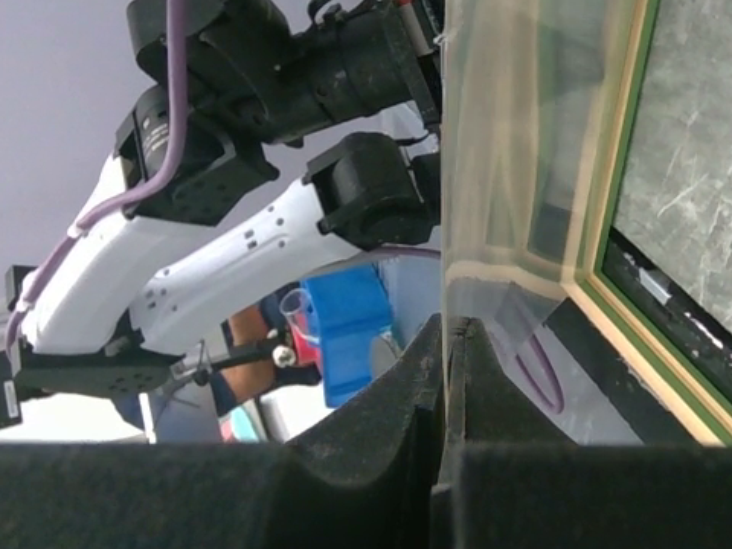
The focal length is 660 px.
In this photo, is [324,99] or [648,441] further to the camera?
[648,441]

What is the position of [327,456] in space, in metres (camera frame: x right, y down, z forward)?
(-0.003, 0.018, 0.068)

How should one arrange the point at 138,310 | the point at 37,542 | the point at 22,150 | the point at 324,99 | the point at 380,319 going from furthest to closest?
the point at 380,319 > the point at 22,150 > the point at 138,310 > the point at 324,99 > the point at 37,542

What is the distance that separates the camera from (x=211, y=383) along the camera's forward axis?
1.150 metres

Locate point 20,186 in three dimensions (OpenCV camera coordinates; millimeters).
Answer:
(-365, -96, 779)

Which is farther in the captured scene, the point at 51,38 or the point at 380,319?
the point at 380,319

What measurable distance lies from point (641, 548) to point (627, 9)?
1.212 ft

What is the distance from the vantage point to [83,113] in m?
0.747

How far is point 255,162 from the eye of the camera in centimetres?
41.3

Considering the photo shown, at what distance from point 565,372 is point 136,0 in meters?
0.391

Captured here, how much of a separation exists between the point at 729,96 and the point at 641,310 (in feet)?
0.514

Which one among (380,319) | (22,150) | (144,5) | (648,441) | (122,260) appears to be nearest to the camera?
(144,5)

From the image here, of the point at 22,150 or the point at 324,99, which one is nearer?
the point at 324,99

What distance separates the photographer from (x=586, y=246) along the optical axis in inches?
17.08

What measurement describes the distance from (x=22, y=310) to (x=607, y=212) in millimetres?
425

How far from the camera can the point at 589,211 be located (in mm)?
419

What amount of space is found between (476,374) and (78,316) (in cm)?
47.0

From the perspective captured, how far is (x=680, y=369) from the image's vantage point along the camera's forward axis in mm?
373

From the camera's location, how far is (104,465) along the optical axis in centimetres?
3.6

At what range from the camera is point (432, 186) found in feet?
1.759

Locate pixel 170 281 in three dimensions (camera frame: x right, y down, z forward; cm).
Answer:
(-15.2, 0.4, 56.3)

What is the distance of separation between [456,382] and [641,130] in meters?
0.324

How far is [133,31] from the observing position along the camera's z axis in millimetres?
345
